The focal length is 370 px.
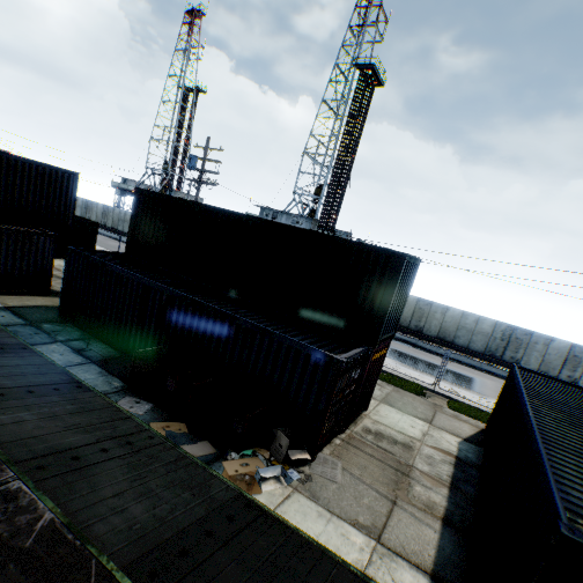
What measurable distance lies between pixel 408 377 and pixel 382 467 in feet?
34.2

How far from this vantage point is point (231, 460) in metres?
8.82

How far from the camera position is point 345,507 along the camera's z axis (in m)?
8.33

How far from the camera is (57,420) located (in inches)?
118

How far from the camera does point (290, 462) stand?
9297mm

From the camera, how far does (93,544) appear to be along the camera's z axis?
5.70 feet

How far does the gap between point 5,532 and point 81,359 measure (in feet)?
38.5

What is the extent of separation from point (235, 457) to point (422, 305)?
26795mm

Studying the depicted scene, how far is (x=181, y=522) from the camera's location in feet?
7.65

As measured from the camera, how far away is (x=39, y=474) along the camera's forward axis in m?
2.29

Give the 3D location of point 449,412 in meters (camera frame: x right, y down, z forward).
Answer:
(6.99, 5.43, 16.54)

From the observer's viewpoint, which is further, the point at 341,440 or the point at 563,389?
the point at 563,389

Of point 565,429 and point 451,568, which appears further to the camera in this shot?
point 565,429

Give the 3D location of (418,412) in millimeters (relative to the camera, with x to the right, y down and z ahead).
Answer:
(5288, 5116, 15520)

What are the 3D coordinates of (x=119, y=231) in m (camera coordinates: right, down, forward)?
(-23.68, -8.06, 50.34)

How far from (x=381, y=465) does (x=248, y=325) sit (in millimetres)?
5616

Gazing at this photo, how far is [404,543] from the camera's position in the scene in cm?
774

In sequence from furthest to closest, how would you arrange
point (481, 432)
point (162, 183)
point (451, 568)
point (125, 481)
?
point (162, 183) → point (481, 432) → point (451, 568) → point (125, 481)

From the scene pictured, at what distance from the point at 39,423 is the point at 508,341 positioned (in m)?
32.8

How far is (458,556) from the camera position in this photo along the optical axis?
25.6 feet

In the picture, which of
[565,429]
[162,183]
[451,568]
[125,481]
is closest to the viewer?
[125,481]

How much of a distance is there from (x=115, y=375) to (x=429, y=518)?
9.84m

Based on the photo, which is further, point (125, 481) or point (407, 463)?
point (407, 463)
